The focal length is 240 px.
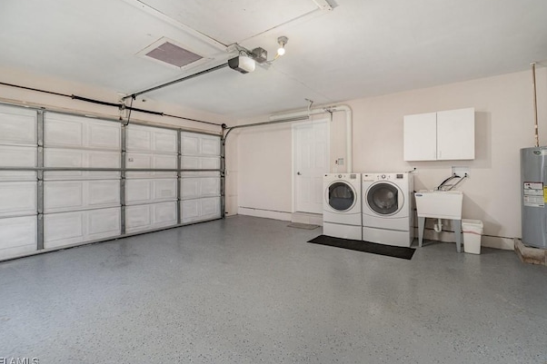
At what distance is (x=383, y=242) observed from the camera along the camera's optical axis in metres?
3.94

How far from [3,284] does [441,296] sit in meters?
4.43

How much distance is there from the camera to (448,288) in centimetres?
245

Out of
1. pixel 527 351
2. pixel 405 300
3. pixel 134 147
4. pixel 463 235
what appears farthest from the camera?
pixel 134 147

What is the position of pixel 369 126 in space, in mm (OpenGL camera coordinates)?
(1855, 1083, -4716)

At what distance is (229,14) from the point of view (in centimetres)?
212

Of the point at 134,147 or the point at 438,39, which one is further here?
the point at 134,147

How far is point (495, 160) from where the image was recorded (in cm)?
372

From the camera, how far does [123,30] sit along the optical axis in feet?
7.79

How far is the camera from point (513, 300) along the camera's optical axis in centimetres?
221

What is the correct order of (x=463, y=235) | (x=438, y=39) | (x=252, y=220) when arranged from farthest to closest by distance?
(x=252, y=220), (x=463, y=235), (x=438, y=39)

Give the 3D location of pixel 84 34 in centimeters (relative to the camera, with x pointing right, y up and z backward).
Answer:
(-199, 155, -245)

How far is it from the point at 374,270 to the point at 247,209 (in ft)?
13.8

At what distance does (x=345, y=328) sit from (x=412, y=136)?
3.40 m

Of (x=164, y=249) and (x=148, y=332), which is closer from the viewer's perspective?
(x=148, y=332)

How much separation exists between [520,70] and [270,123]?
4412 mm

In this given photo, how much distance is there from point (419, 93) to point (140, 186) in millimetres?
5410

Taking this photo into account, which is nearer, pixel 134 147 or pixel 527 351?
pixel 527 351

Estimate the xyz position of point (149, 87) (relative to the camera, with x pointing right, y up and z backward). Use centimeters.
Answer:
(-212, 161, -402)

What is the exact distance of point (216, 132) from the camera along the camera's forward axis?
20.3 ft

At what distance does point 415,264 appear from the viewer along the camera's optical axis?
3081 mm

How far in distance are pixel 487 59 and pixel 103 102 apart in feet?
18.9

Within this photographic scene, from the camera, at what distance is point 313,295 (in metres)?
2.28
